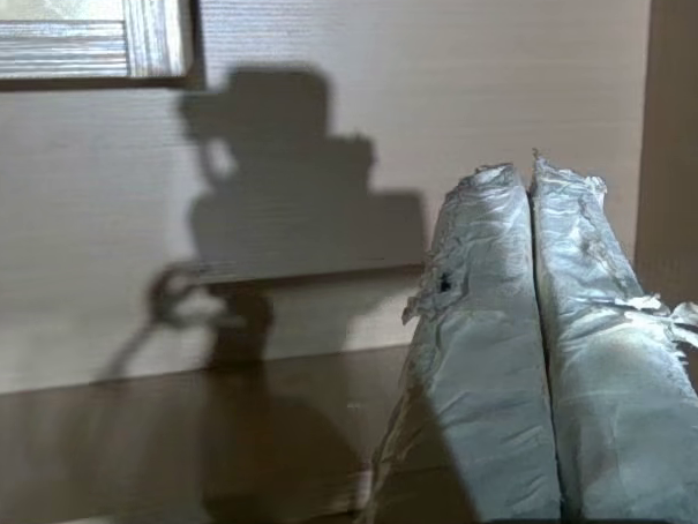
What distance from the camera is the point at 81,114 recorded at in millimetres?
372

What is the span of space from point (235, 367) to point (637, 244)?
24.9cm

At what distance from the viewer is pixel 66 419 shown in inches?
14.94

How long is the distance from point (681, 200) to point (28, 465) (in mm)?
344

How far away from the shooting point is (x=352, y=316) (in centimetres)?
42.6

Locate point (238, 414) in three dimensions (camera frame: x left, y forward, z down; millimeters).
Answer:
(52, 377, 74)

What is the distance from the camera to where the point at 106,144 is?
0.38m

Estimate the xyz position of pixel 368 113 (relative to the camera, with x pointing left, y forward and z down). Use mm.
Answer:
(-11, 394, -78)

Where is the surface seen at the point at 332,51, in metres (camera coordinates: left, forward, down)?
(0.007, 0.381, -0.107)

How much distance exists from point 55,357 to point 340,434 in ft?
0.51

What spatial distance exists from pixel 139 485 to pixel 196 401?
6.7 cm

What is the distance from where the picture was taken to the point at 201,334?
41.4 centimetres

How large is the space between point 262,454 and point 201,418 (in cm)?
4.6

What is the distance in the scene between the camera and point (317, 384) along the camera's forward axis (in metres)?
0.40

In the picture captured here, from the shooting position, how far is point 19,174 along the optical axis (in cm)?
37.5

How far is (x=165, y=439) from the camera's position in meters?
0.36

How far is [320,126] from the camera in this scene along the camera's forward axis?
39.2 centimetres

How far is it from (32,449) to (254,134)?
17.7cm
